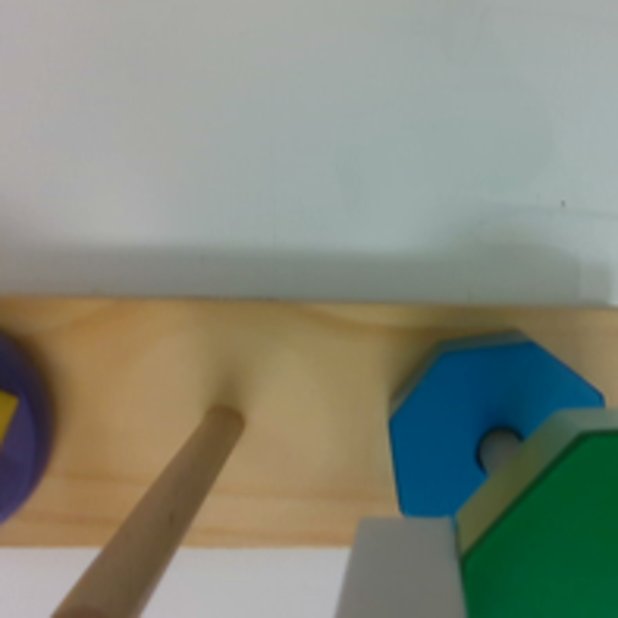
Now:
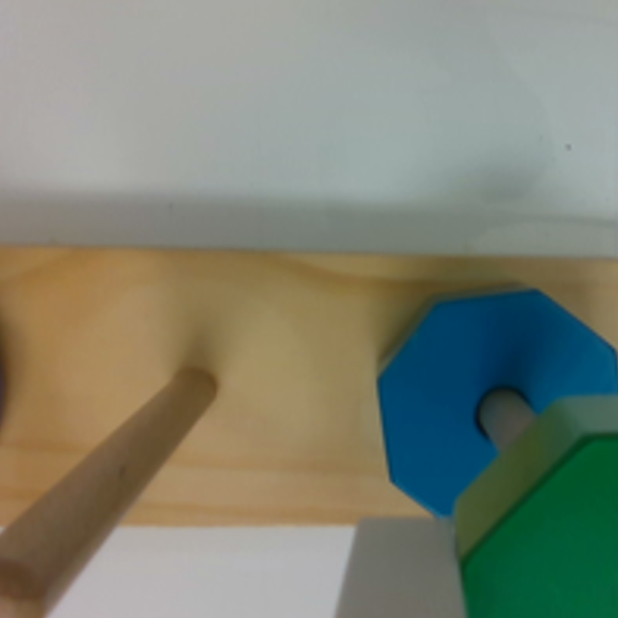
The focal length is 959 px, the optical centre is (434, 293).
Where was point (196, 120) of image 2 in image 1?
[225, 181]
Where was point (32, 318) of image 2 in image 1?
[79, 362]
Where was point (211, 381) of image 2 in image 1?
[239, 418]
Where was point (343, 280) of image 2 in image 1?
[358, 327]
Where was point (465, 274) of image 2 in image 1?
[468, 322]
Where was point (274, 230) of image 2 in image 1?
[295, 279]
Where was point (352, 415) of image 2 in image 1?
[366, 449]
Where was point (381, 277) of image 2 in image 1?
[392, 325]
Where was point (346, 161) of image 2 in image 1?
[361, 217]
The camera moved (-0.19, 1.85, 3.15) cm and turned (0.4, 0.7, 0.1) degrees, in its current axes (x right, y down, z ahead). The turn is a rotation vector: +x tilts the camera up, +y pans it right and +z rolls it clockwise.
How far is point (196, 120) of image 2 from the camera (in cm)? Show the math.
Match in image 1: (225, 181)
Lens distortion: small
With the camera's turn undone = (225, 181) rotated by (-0.4, -0.7, -0.1) degrees = (213, 188)
Disparity in y = 188 - 120 = 68 px
Pixels from centre = 188 - 293 = -105 px
Depth = (focal length * move down - pixels from centre * move ahead) / disparity = (959 * 1.85 - (-105) * 3.15) / 68 = (1774.15 - (-330.75)) / 68 = 2104.9 / 68 = 31.0 cm
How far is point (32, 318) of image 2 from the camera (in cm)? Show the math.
Match in image 1: (79, 362)
Lens distortion: small
With the camera's turn undone = (79, 362) rotated by (-0.4, -0.7, -0.1) degrees = (66, 370)
Disparity in y = 370 - 318 = 52 px
Pixels from centre = 370 - 293 = 77 px
Depth = (focal length * move down - pixels from centre * move ahead) / disparity = (959 * 1.85 - 77 * 3.15) / 52 = (1774.15 - 242.55) / 52 = 1531.6 / 52 = 29.5 cm
